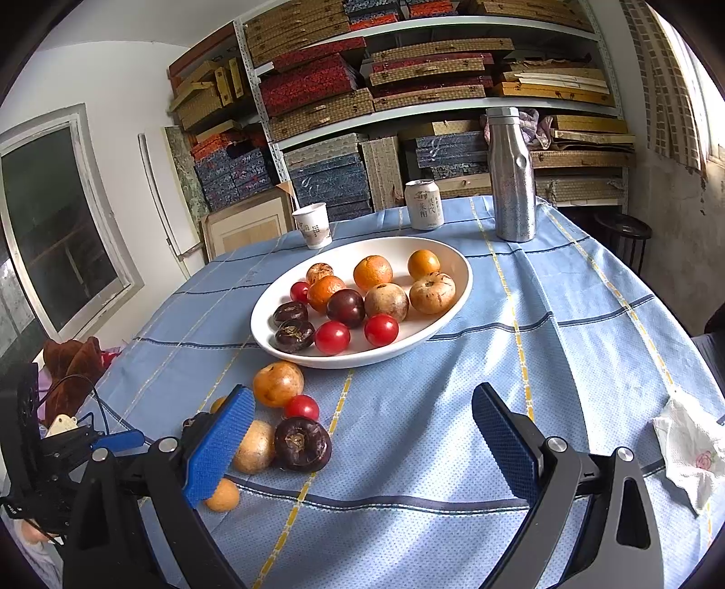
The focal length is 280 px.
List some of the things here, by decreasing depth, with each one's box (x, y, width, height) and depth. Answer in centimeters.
- blue patterned box: [327, 203, 45, 18]; 141.7 cm
- blue patterned box: [290, 153, 71, 27]; 126.8 cm
- blue patterned box: [430, 162, 59, 18]; 118.5 cm
- red patterned box: [372, 76, 121, 22]; 98.6 cm
- red patterned box: [260, 54, 98, 63]; 91.4 cm
- white paper cup: [292, 203, 40, 47]; 53.2 cm
- white beverage can: [405, 179, 39, 51]; 46.6 cm
- red cherry tomato: [290, 281, 19, 23]; 34.8 cm
- silver metal bottle: [487, 107, 49, 135]; 33.1 cm
- white oval plate: [251, 237, 222, 132]; 26.8 cm
- red cherry tomato: [314, 321, 37, 34]; 24.9 cm
- red cherry tomato: [364, 314, 35, 33]; 24.3 cm
- red cherry tomato: [283, 394, 36, 27]; 20.5 cm
- brown onion: [232, 420, 43, 54]; 17.2 cm

